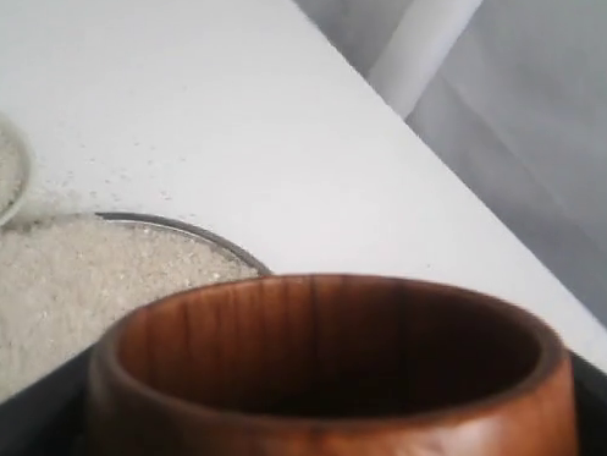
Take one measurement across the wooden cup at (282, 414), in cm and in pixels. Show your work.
Physical size ≈ 6.8 cm
Edge pixels: (87, 414), (574, 414)
Size in pixels = 574 - 87 = 487 px
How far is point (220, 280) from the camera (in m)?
0.391
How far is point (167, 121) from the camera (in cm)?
50.8
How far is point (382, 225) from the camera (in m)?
0.519
